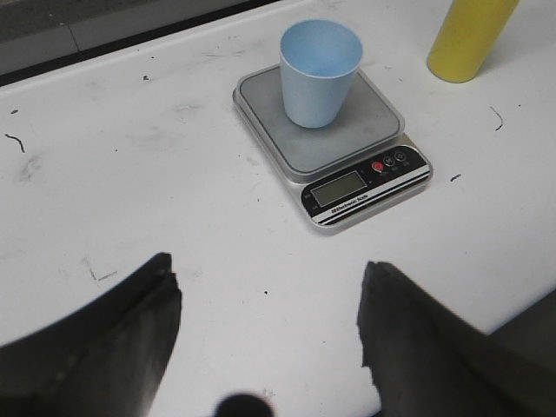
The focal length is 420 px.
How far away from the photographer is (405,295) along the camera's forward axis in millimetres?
94

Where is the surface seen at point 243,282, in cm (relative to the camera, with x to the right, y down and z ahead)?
(-3.2, 8.5, 38.9)

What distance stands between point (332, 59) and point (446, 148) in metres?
0.17

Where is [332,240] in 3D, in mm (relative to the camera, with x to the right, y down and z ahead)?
(52, 50, 415)

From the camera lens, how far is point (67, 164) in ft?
1.46

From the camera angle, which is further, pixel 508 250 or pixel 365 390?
pixel 508 250

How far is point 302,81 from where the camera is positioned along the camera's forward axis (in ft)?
1.21

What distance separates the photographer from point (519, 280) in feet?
1.32

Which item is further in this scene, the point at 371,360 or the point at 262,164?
the point at 262,164

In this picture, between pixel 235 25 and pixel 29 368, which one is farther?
pixel 235 25

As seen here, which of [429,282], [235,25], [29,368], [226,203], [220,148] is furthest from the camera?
[235,25]

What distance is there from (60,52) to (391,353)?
545 mm

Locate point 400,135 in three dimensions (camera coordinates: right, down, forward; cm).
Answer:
(12.7, -5.6, 44.6)

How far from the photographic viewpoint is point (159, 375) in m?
0.10

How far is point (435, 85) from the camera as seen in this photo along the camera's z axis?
534mm

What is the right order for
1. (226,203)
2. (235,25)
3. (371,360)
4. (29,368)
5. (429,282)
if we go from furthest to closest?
(235,25), (226,203), (429,282), (371,360), (29,368)

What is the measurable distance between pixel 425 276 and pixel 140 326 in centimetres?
35.6

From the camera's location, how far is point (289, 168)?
1.352 ft

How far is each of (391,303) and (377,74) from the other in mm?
483

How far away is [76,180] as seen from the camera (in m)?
0.44

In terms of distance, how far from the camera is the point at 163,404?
0.33 m

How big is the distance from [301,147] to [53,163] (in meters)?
0.26

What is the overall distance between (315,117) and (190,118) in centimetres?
15.4
